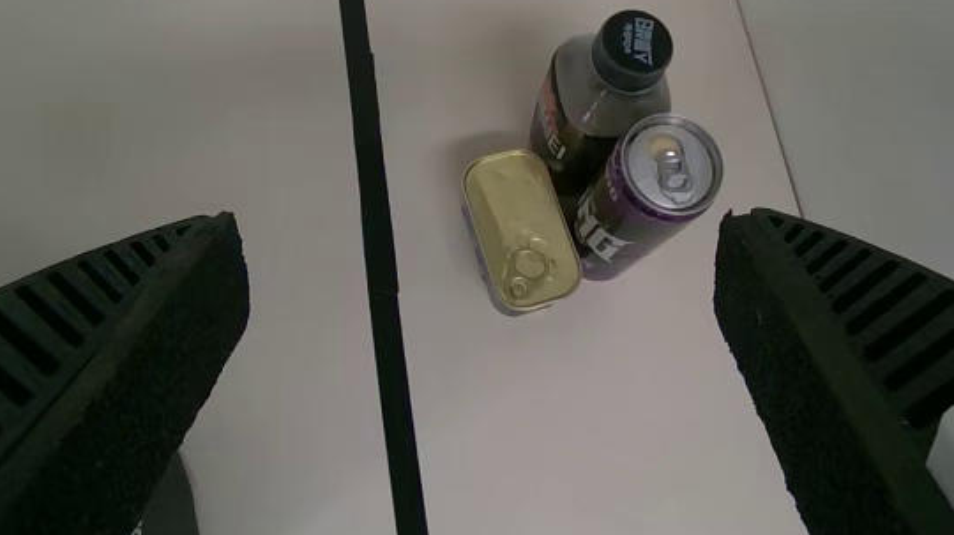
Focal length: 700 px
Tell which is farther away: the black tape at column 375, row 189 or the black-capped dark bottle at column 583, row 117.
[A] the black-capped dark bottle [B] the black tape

B

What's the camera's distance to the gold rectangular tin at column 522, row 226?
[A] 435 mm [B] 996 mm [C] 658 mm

A

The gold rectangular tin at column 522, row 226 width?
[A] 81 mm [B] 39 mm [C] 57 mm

C

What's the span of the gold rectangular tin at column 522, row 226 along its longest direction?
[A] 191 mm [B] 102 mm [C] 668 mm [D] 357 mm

B

